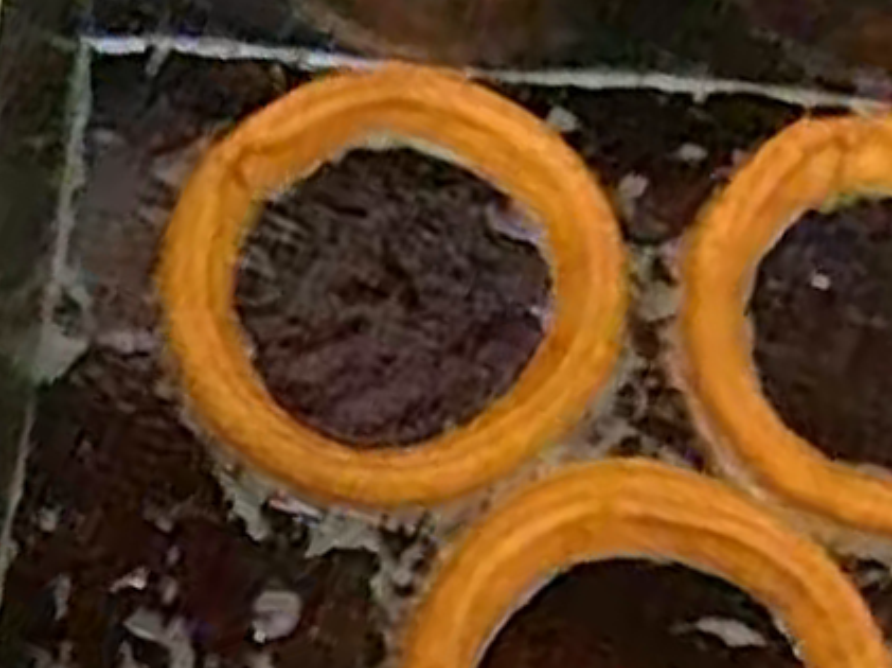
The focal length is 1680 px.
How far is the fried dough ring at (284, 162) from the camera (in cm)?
68.6
